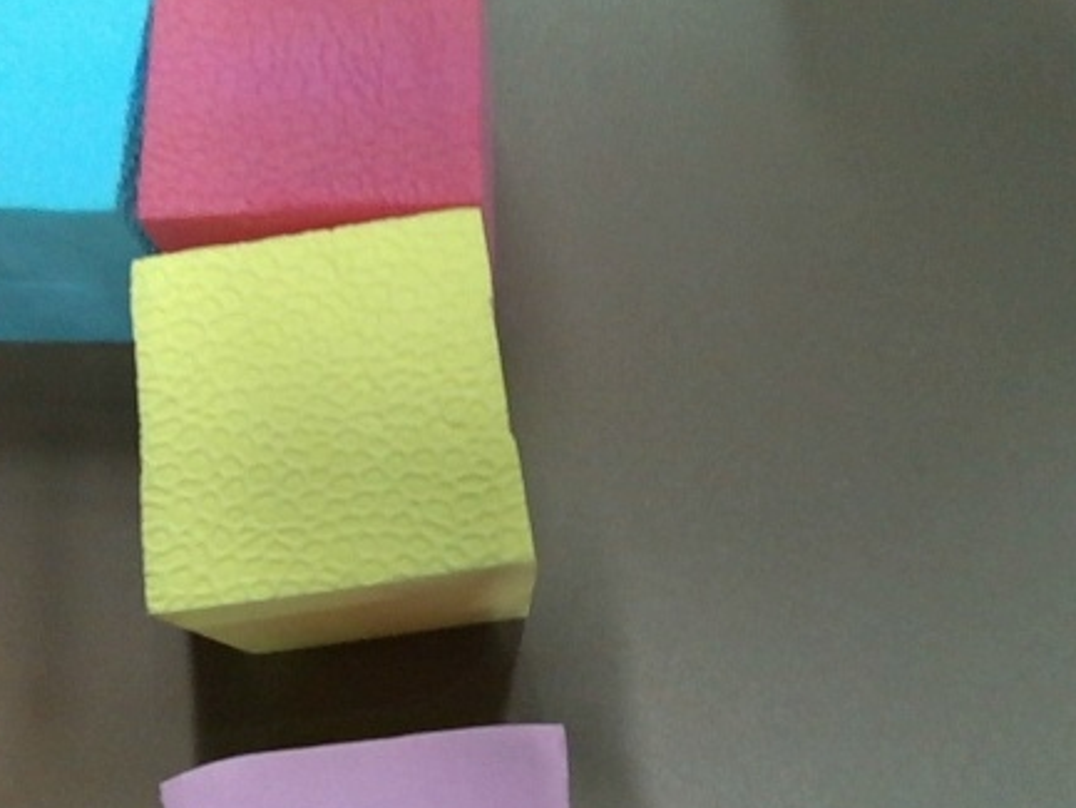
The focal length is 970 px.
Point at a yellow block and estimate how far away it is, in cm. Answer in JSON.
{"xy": [334, 495], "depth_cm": 14.6}
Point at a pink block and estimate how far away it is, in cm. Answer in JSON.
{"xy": [319, 55], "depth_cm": 16.8}
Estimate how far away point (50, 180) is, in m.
0.167
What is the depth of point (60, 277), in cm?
19.1
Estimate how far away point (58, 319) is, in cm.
21.3
